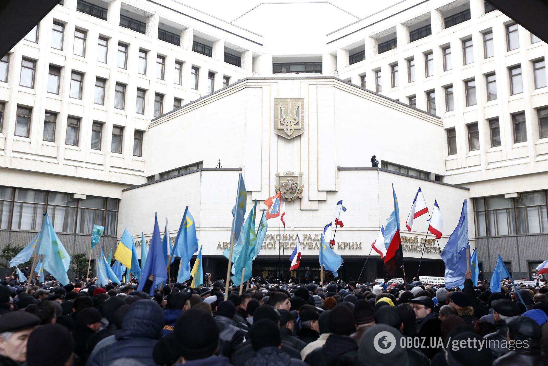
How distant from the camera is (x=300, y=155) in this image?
29500 millimetres

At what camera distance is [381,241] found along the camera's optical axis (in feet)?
67.8

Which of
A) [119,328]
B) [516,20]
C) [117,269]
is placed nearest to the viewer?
[119,328]

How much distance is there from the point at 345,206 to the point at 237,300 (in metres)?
21.7

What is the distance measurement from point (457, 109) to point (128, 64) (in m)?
24.3

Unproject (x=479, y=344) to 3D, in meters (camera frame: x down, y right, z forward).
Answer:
(1.31, 1.67, 4.12)

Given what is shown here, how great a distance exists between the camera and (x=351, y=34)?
43531mm

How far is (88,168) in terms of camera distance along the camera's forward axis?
3472cm

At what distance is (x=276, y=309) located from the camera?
553 centimetres

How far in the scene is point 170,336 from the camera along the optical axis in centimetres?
388

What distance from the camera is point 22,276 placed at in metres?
18.4

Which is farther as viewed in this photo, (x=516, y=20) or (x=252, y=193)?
(x=252, y=193)

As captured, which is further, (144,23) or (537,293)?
(144,23)

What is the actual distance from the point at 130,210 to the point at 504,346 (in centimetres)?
3235

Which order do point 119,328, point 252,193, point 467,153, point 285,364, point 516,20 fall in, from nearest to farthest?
point 285,364 < point 119,328 < point 516,20 < point 252,193 < point 467,153

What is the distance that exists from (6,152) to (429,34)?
31.6m

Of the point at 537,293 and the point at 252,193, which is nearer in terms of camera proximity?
the point at 537,293

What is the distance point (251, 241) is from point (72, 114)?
2478cm

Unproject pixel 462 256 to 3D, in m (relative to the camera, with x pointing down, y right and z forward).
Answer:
(1.80, 4.64, 12.48)

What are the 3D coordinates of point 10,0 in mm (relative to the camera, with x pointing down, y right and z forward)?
(-3062, -4435, 8531)

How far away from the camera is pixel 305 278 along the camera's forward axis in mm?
30516

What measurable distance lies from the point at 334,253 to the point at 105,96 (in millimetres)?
24967

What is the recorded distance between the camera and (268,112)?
3017 centimetres
